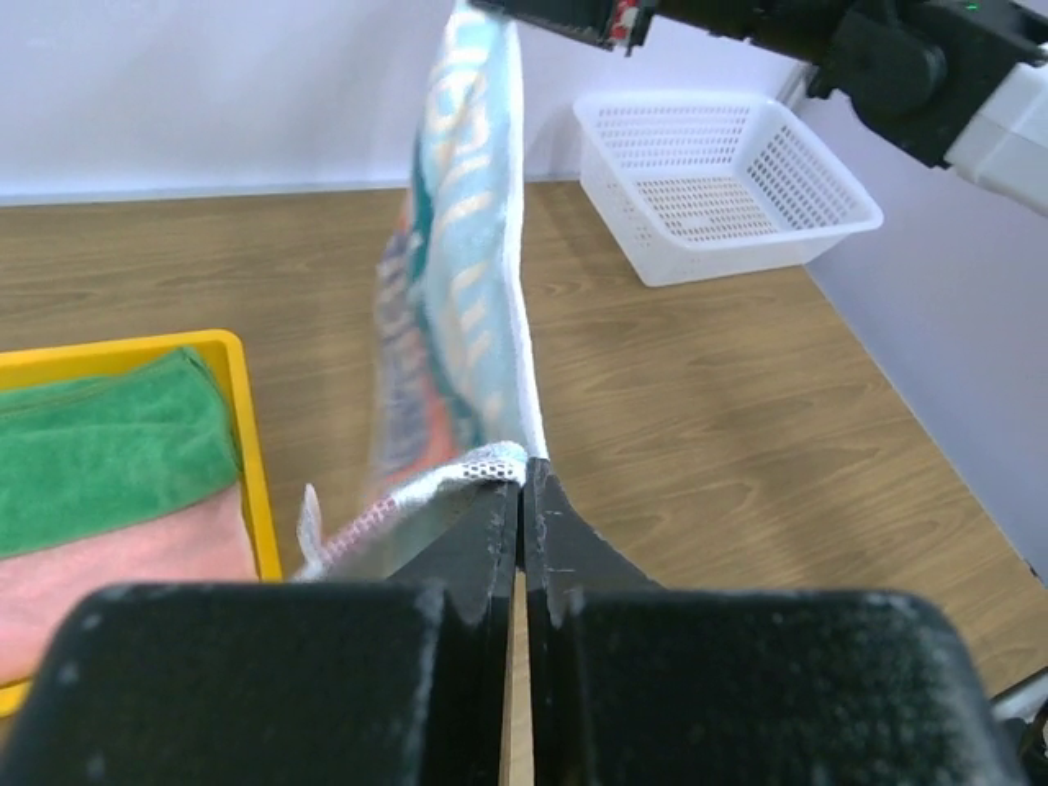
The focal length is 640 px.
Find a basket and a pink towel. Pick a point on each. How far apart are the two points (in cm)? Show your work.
Basket: at (711, 184), depth ≈ 89.5 cm
Pink towel: at (194, 544), depth ≈ 44.2 cm
Difference in the image plane ≈ 63.3 cm
Depth difference = 89.5 − 44.2 = 45.3 cm
Distance = √(difference in the image plane² + depth difference²) = √(63.3² + 45.3²) = 77.8 cm
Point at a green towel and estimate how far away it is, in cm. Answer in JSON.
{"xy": [103, 454], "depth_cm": 43.7}
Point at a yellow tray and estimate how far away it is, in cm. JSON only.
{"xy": [35, 367], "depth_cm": 45.5}
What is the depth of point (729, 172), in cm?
91.9
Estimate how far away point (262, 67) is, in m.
0.598
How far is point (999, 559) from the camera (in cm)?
64.9
